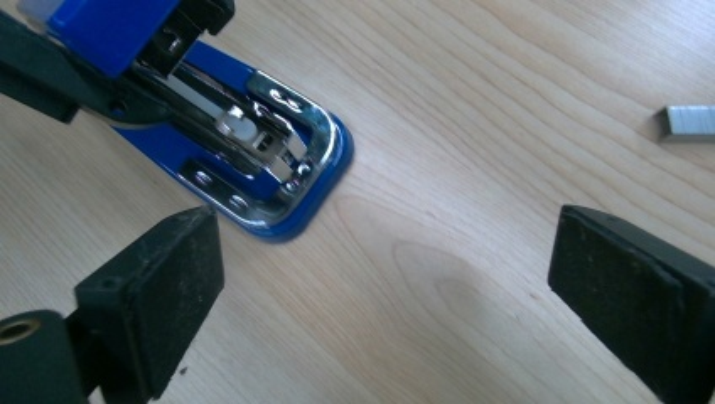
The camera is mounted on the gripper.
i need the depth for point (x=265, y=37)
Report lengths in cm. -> Roughly 17.3 centimeters.
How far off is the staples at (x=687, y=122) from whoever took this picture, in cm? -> 14.2 centimeters from the camera.
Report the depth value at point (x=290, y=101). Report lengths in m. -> Point (x=290, y=101) sits about 0.150 meters away.
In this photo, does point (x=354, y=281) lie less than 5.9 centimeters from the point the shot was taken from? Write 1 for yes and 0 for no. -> 0
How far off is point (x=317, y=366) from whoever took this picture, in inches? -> Close to 5.3 inches.
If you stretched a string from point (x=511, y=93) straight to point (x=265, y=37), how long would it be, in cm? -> Roughly 11.5 centimeters.
